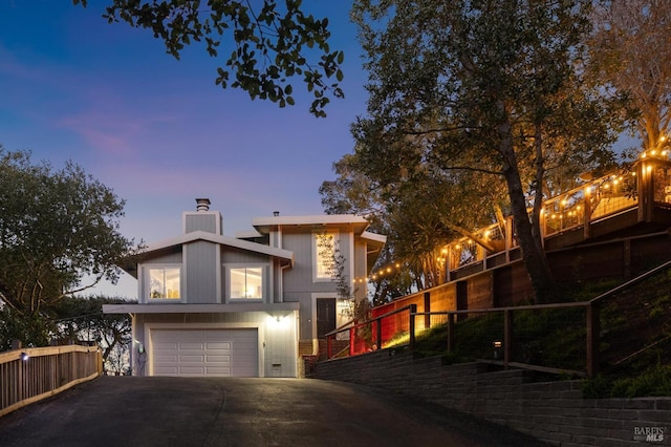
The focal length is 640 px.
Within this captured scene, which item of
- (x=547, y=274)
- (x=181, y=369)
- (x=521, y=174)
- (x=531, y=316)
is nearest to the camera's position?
(x=531, y=316)

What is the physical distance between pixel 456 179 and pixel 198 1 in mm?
10914

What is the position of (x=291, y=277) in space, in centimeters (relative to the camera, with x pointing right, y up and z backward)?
(-180, -223, -2655)

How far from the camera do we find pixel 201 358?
25.3 m

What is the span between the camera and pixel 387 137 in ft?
43.2

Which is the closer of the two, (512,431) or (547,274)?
(512,431)

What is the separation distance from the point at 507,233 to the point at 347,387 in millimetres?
6451

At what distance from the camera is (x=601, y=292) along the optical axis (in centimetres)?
1227

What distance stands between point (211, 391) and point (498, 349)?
17.9 ft

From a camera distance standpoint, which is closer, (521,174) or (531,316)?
(531,316)

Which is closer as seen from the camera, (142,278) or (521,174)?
(521,174)

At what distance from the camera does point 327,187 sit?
37469 millimetres

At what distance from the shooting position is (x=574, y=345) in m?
8.85

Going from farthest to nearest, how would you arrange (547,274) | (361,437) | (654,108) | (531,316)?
(654,108), (547,274), (531,316), (361,437)

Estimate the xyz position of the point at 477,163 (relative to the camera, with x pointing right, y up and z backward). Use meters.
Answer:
(3.37, 1.43, -15.23)

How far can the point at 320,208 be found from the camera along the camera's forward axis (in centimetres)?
3791

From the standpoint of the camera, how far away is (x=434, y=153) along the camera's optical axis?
1343cm

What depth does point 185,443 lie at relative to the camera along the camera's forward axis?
26.1 feet

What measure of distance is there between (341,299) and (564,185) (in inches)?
364

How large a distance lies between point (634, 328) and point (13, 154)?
20.4 metres

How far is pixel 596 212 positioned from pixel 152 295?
17.2 metres

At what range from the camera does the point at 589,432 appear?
7543mm

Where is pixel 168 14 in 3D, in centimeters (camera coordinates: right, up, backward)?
(-169, 212, -650)
